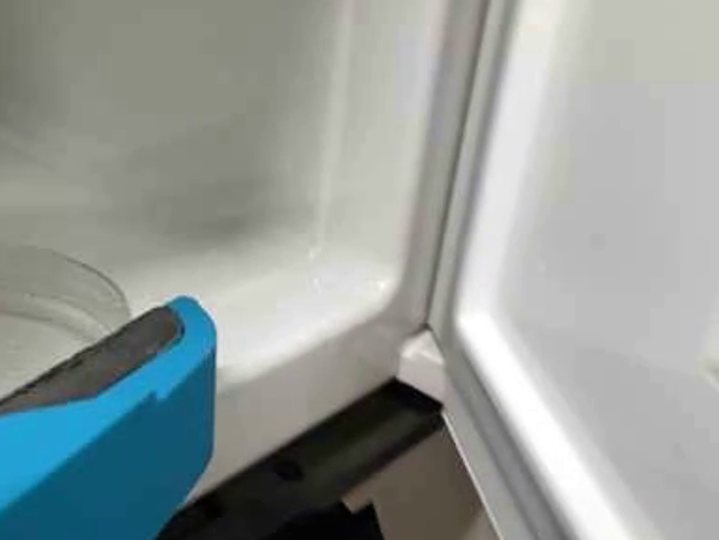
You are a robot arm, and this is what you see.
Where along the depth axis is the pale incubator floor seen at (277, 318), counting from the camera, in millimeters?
232
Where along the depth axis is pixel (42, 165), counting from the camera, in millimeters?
297
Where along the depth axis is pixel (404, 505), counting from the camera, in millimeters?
280
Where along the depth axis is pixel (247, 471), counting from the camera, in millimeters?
237
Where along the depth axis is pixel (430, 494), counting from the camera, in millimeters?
285
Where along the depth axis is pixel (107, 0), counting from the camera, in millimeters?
286
